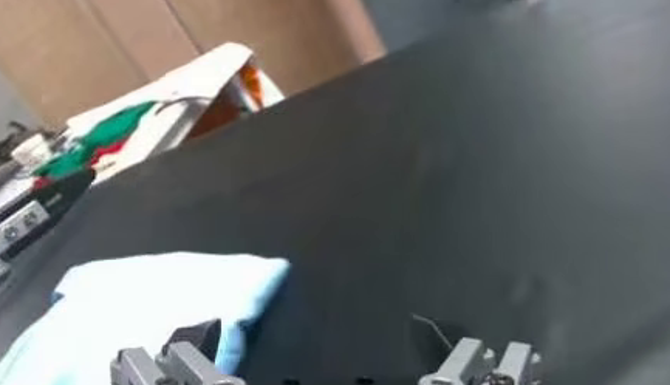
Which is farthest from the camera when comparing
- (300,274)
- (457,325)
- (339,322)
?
(300,274)

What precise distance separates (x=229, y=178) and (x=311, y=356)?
30.7 cm

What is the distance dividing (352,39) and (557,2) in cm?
117.1

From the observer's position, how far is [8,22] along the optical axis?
2.034 m

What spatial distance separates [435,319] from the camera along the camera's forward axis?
0.907ft

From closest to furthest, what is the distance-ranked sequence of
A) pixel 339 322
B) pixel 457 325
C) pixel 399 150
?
pixel 457 325 < pixel 339 322 < pixel 399 150

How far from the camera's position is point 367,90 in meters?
0.559

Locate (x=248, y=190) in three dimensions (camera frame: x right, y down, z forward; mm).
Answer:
(-89, -1, 518)

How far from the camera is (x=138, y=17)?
1.893 metres

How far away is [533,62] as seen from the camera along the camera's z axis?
1.418 feet

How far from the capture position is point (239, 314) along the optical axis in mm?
338

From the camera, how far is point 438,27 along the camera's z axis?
9.542ft

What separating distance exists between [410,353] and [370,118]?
28.0cm

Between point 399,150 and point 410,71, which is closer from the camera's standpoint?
point 399,150

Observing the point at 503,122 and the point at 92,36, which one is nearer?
the point at 503,122

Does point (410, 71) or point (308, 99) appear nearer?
point (410, 71)

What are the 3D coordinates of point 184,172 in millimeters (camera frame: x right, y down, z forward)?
(-197, -26, 654)

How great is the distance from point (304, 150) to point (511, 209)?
255mm

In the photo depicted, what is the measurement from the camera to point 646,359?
0.207 metres

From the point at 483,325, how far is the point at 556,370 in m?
0.044

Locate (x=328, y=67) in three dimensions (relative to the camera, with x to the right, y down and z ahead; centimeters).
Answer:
(-3.0, -51.5, 212.1)

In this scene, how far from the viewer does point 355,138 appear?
0.488 m

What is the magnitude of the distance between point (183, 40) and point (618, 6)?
1689mm
